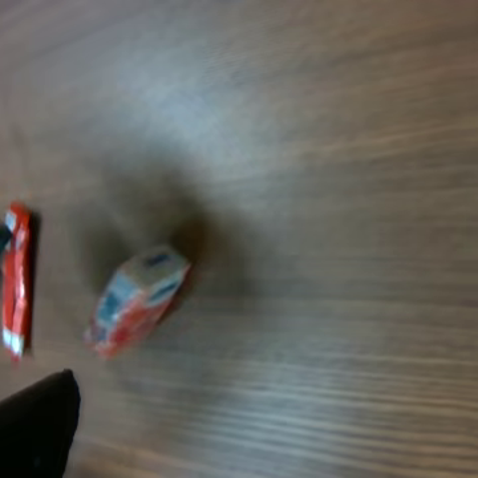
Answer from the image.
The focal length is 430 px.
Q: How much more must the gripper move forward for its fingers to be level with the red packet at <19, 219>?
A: 0.26 m.
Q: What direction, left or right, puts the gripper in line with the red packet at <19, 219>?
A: Easy: left.
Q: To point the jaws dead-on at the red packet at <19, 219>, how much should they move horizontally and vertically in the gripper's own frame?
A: You'd move 0.23 m left and 0.07 m down.
